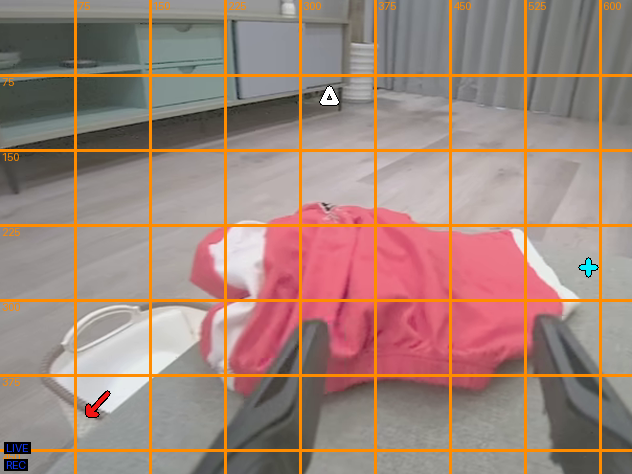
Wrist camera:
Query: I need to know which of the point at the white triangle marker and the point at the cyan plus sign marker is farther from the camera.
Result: The point at the white triangle marker.
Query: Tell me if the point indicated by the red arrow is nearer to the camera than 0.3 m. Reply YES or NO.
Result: NO.
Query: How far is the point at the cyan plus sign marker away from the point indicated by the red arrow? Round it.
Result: Approximately 0.6 m.
